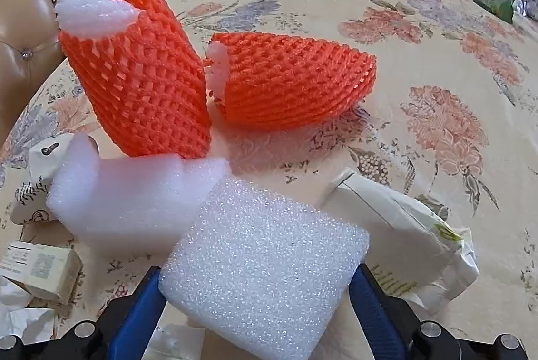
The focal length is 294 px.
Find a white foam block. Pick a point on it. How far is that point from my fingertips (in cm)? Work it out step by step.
Where the fingertips would meet: pixel (261, 276), depth ≈ 12.9 cm
White foam block: pixel (266, 263), depth ≈ 10.9 cm
Forward = object depth - fingertip depth = 10.9 - 12.9 = -2.0 cm
Right of the fingertips ≈ 0.1 cm
Down from the fingertips ≈ -1.1 cm
Total distance = √(forward² + right² + down²) = √((-2.0)² + 0.1² + (-1.1)²) = 2.3 cm
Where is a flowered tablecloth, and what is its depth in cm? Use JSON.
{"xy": [472, 130], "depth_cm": 21.6}
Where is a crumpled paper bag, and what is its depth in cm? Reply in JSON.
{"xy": [410, 244], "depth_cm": 11.9}
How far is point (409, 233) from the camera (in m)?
0.12
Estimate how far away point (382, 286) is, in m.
0.14
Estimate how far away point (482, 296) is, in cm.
13.8
